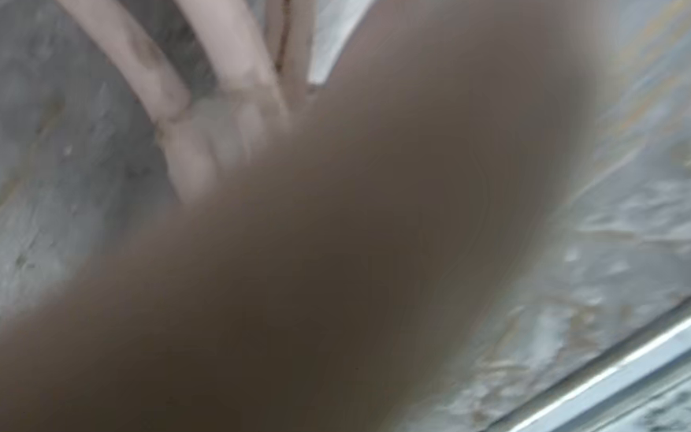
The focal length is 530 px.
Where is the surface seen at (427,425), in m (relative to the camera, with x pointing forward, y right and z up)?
(0.181, 0.022, -0.059)

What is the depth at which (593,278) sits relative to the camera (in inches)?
5.99

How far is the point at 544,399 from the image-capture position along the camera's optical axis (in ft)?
0.585

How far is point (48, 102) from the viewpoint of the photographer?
0.334 feet

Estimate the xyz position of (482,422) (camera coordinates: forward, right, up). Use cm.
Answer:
(18.2, 3.7, -5.6)

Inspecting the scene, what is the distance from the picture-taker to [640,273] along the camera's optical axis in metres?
0.153

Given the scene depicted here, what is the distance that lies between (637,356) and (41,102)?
163mm

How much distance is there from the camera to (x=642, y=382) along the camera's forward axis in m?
0.176

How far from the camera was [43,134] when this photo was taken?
0.106 m

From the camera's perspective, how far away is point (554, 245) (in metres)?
0.143

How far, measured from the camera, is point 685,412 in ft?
0.605

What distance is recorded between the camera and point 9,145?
106 mm

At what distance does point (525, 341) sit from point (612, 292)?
0.023 meters

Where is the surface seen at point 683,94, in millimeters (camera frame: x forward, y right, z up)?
(125, 63, 23)
